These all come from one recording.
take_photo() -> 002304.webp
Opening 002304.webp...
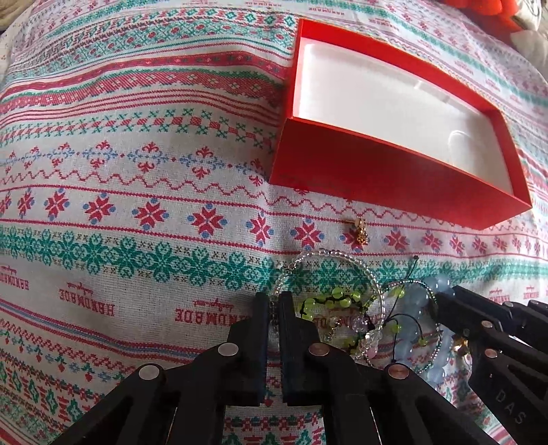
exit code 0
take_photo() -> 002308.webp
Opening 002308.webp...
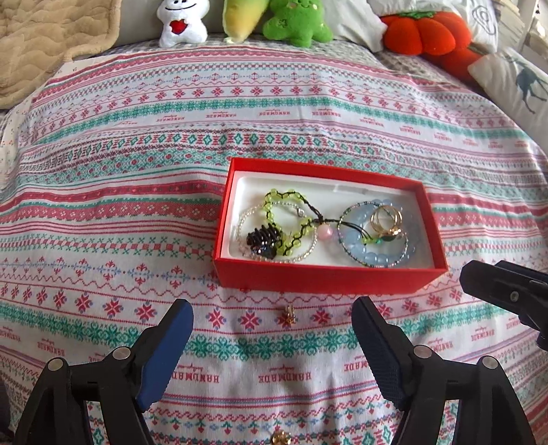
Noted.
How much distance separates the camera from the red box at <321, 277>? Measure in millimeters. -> Seen from the camera, the red box at <321, 277> lies at a depth of 173 millimeters.
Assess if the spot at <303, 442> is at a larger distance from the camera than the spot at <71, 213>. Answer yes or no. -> No
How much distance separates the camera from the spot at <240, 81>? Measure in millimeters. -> The camera sees the spot at <240, 81> at a depth of 337 millimeters.
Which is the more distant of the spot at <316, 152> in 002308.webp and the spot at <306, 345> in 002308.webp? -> Depth comparison of the spot at <316, 152> in 002308.webp and the spot at <306, 345> in 002308.webp: the farther is the spot at <316, 152> in 002308.webp.
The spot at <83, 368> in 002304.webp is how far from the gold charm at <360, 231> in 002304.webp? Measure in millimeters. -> The Euclidean distance from the gold charm at <360, 231> in 002304.webp to the spot at <83, 368> in 002304.webp measures 184 millimeters.
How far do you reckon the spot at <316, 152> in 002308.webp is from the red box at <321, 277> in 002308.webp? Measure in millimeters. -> The distance separating the spot at <316, 152> in 002308.webp and the red box at <321, 277> in 002308.webp is roughly 159 millimeters.
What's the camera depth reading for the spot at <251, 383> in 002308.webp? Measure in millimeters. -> The distance from the camera to the spot at <251, 383> in 002308.webp is 166 millimeters.
